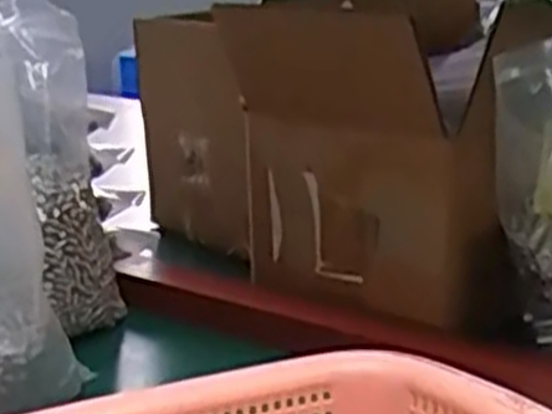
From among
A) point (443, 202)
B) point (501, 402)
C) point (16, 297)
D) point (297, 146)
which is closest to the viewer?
point (501, 402)

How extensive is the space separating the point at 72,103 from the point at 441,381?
0.337 metres

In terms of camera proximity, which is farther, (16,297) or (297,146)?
(297,146)

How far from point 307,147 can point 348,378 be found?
24.4cm

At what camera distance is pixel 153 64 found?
34.47 inches

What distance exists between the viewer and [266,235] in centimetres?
70.7

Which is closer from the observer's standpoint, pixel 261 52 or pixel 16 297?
pixel 16 297

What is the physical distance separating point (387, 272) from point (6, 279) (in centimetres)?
24.9

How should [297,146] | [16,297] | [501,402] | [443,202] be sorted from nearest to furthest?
[501,402] → [16,297] → [443,202] → [297,146]

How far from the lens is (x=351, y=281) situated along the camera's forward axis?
66.8 centimetres

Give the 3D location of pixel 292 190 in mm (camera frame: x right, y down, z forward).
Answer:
(11, -11, 686)

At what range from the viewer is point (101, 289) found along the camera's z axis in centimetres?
65.1

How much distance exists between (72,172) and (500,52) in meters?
0.283

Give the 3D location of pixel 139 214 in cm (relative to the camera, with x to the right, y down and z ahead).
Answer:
(-12.4, 0.7, 90.0)

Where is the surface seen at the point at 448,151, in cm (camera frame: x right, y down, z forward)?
(10.2, -3.3, 59.7)

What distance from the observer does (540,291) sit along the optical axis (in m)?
0.628

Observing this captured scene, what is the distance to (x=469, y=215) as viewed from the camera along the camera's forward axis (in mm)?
612

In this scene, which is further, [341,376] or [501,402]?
[341,376]

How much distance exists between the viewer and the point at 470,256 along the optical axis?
2.033 feet

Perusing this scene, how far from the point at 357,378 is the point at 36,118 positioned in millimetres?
284

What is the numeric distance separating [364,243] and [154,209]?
30.8 cm

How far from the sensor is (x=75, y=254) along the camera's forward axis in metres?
0.625

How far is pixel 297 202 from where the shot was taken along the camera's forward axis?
687 millimetres
